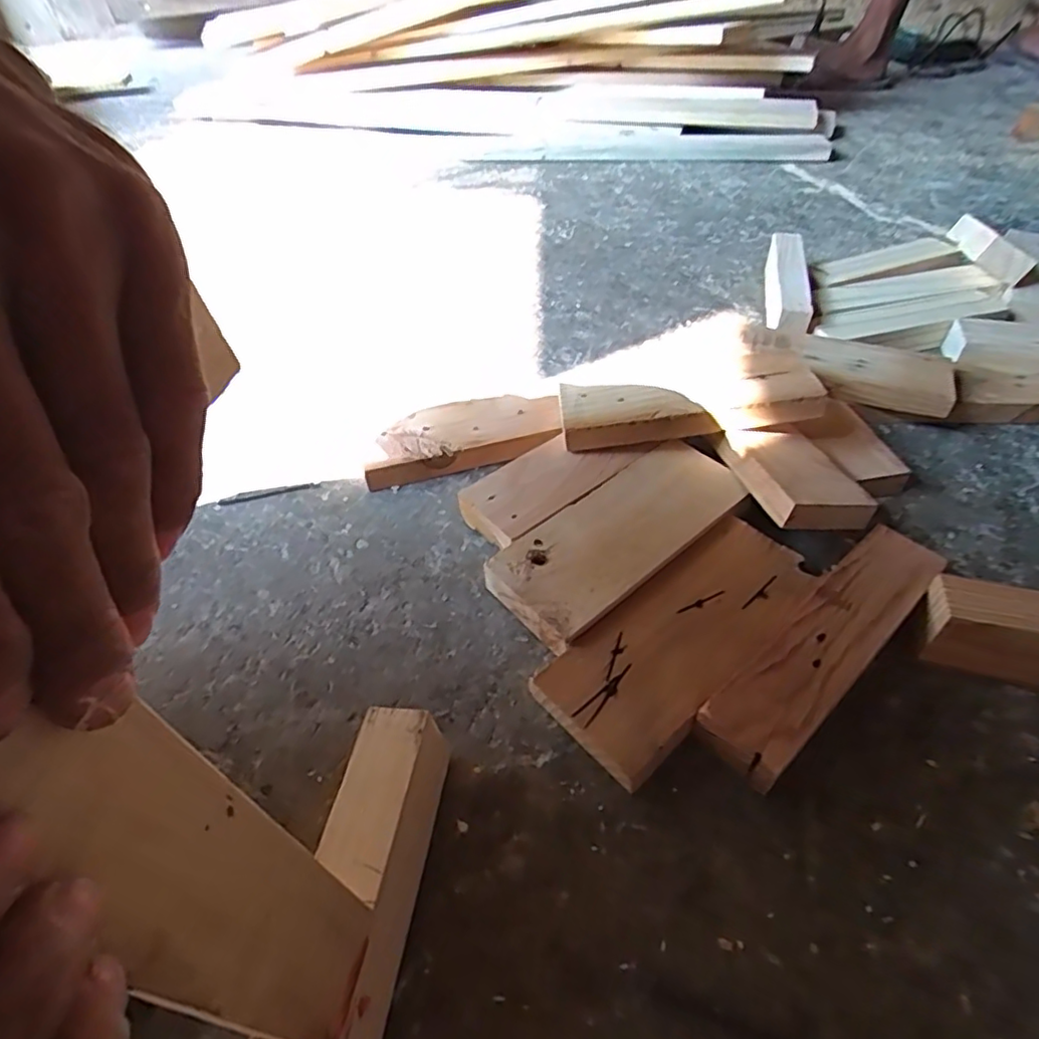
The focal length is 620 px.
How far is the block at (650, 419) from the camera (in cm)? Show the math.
Edges: (561, 423), (718, 423)
True size ≈ 12.9 cm
Apparent size = 718 - 561 = 157 px
Distance from the camera = focal length * true size / apparent size = 620 * 12.9 / 157 = 50.9 cm
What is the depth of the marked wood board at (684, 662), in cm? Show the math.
Edges: (580, 746), (781, 545)
True size ≈ 18.2 cm
Apparent size = sqrt((781 - 580)^2 + (746 - 545)^2) = 284 px
Distance from the camera = focal length * true size / apparent size = 620 * 18.2 / 284 = 39.7 cm
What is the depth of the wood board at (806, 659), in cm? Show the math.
Edges: (908, 538), (729, 761)
True size ≈ 17.7 cm
Apparent size = sqrt((908 - 729)^2 + (761 - 538)^2) = 286 px
Distance from the camera = focal length * true size / apparent size = 620 * 17.7 / 286 = 38.4 cm
